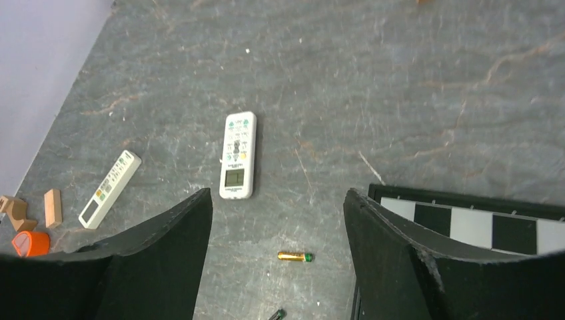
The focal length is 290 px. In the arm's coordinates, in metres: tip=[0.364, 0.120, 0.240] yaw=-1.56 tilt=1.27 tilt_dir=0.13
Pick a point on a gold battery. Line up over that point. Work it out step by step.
Gold battery: pixel (285, 256)
Going straight down, the gripper lands at: (347, 236)
Gap right in the image ≈ -0.079 m
Gap up in the image ≈ -0.022 m
Image right, in the arm's axes = (cos(yaw), sin(yaw)) = (cos(-1.56), sin(-1.56)) = (0.011, -1.000)
Image up, in the arm's axes = (-sin(yaw), cos(yaw)) = (1.000, 0.011)
Move = gap right × image right + gap up × image up = -0.079 × (0.011, -1.000) + (-0.022) × (1.000, 0.011) = (-0.023, 0.079) m
Target = tip + move = (0.364, 0.120) + (-0.023, 0.079) = (0.341, 0.199) m
Distance to move = √((-0.023)² + 0.079²) = 0.082 m
Lined up to begin with (within 0.02 m)? 0.082 ≥ 0.02, so no
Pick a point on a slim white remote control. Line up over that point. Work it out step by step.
Slim white remote control: pixel (238, 153)
Going straight down, the gripper lands at: (347, 236)
Gap right in the image ≈ -0.145 m
Gap up in the image ≈ 0.120 m
Image right, in the arm's axes = (cos(yaw), sin(yaw)) = (cos(-1.56), sin(-1.56)) = (0.011, -1.000)
Image up, in the arm's axes = (-sin(yaw), cos(yaw)) = (1.000, 0.011)
Move = gap right × image right + gap up × image up = -0.145 × (0.011, -1.000) + 0.120 × (1.000, 0.011) = (0.118, 0.146) m
Target = tip + move = (0.364, 0.120) + (0.118, 0.146) = (0.482, 0.266) m
Distance to move = √(0.118² + 0.146²) = 0.188 m
Lined up to begin with (within 0.02 m)? 0.188 ≥ 0.02, so no
